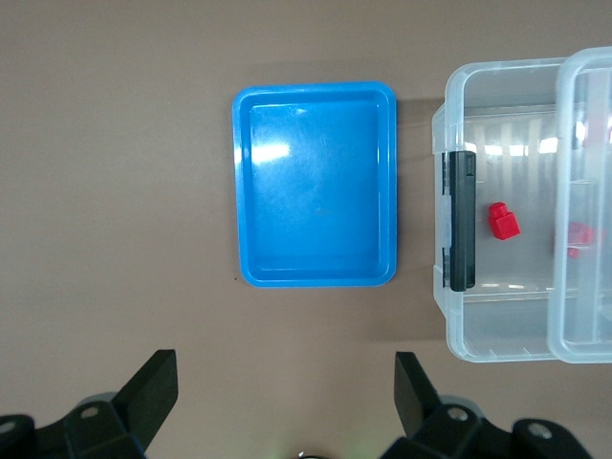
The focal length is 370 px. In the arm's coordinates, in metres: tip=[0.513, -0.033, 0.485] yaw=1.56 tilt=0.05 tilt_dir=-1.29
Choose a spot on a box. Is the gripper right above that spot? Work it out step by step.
Box: at (460, 324)
Where the gripper would land: (315, 240)
Error right in the picture: about 0.195 m
Error up in the picture: about -0.096 m
Picture right, in the arm's axes = (cos(yaw), sin(yaw)) = (cos(1.56), sin(1.56)) = (0.011, 1.000)
Picture up, in the arm's axes = (-sin(yaw), cos(yaw)) = (-1.000, 0.011)
Move = error right * picture right + error up * picture up = 0.195 * (0.011, 1.000) + (-0.096) * (-1.000, 0.011) = (0.098, 0.194) m
New position = tip + move = (0.513, -0.033) + (0.098, 0.194) = (0.611, 0.161) m
Length of the move = sqrt(0.098^2 + 0.194^2) = 0.217 m
Lined up (within 0.02 m)? 0.217 >= 0.02, so no
